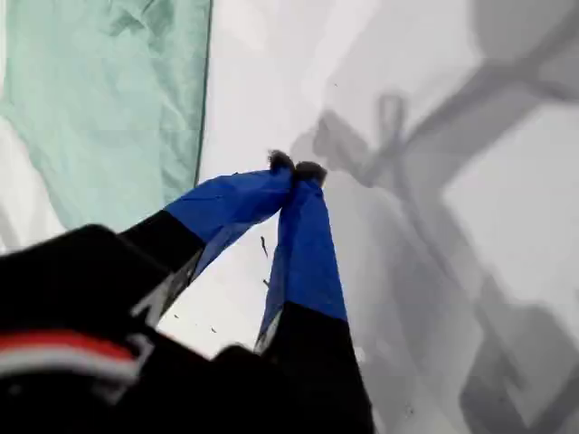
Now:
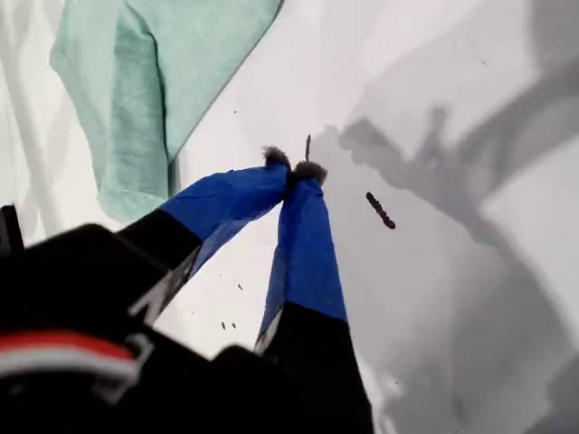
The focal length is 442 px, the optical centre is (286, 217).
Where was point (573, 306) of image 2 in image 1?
[447, 243]
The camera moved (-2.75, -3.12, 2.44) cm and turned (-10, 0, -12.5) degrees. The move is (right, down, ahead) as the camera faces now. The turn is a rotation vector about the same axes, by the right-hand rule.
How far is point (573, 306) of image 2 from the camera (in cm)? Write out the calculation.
Same point in image 1: (447, 243)
Lens distortion: small
Corrected for the turn = (447, 243) rotated by (10, 0, 12.5) degrees = (446, 201)
Shift in x = 446 - 573 = -127 px
Pixels from centre = 446 - 286 = 160 px
Depth = (focal length * move right - pixels from centre * move ahead) / shift = (442 * (-2.75) - 160 * 2.44) / (-127) = (-1215.5 - 390.4) / (-127) = -1605.9 / (-127) = 12.6 cm
